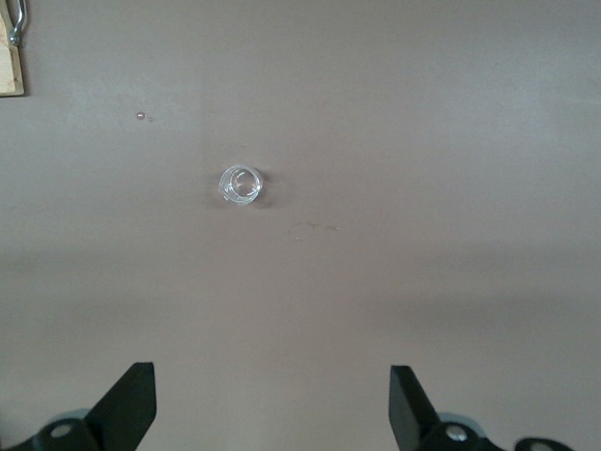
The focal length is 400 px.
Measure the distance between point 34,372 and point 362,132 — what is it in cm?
60.4

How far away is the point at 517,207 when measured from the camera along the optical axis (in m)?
0.550

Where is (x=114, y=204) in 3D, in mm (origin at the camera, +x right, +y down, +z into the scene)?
(-260, -29, 559)

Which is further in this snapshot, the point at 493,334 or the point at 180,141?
the point at 493,334

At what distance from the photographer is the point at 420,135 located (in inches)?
21.08

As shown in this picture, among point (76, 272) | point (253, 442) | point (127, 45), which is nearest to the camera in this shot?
point (127, 45)

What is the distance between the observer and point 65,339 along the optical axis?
23.47 inches

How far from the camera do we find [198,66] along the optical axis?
52.6 cm

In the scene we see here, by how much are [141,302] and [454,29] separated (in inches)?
22.34

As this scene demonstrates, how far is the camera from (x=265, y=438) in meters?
0.618

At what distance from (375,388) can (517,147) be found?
0.398 meters

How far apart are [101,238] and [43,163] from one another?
5.07 inches

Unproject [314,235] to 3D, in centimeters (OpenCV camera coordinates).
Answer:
(2.0, 1.5, 56.1)

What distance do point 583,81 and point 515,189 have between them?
0.161m

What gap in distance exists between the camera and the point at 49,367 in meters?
0.605

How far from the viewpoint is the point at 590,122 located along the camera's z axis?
0.528m

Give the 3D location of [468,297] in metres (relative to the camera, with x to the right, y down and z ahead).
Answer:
(0.242, 0.103, 0.573)

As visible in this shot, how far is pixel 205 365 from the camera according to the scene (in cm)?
59.9

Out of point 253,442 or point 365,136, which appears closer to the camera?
point 365,136

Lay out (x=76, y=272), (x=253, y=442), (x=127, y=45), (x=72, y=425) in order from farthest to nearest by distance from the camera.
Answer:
(x=253, y=442) → (x=76, y=272) → (x=127, y=45) → (x=72, y=425)

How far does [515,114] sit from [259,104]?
34.0cm

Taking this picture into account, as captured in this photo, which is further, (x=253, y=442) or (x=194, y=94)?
(x=253, y=442)

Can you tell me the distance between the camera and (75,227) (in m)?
0.566
